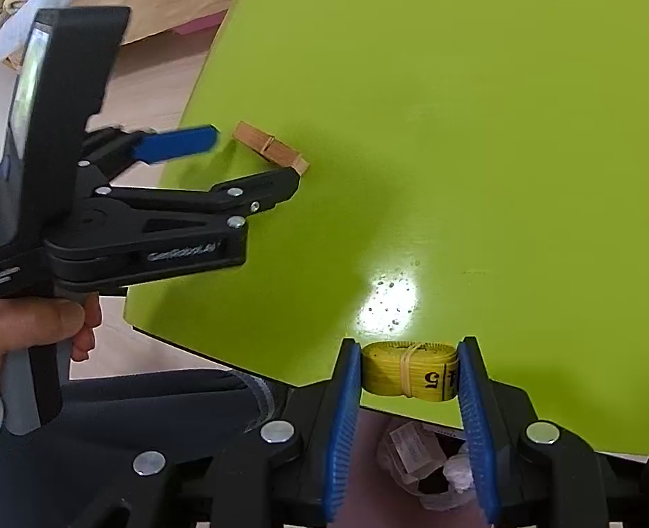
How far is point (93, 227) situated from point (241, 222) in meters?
0.06

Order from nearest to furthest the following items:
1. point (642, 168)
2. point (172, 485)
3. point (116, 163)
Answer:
point (172, 485) → point (642, 168) → point (116, 163)

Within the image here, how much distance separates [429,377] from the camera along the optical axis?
0.11 metres

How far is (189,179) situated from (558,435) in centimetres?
28.2

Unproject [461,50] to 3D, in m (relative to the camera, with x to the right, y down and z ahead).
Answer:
(0.075, -0.124, 0.216)

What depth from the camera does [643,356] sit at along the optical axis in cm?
14.4

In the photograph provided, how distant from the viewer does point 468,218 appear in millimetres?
195

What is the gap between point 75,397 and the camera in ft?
1.04

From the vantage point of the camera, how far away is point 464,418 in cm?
9.6

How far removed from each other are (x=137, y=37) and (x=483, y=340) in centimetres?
110.2

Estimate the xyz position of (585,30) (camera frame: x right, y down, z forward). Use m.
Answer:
(0.143, -0.134, 0.183)

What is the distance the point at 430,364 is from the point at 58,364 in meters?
0.18

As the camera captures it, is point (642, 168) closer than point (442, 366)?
No

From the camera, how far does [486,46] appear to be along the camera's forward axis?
0.21m

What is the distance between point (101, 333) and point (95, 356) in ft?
0.21

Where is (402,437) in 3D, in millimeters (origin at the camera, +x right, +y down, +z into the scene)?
(91, 217, 500)

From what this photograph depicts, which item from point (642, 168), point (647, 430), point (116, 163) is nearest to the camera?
point (647, 430)

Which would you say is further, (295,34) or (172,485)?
(295,34)

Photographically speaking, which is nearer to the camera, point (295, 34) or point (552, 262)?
point (552, 262)

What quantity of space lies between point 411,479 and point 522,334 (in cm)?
39.5

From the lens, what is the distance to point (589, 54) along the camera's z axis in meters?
0.18

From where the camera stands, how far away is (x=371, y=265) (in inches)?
8.40

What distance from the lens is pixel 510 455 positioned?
0.07m
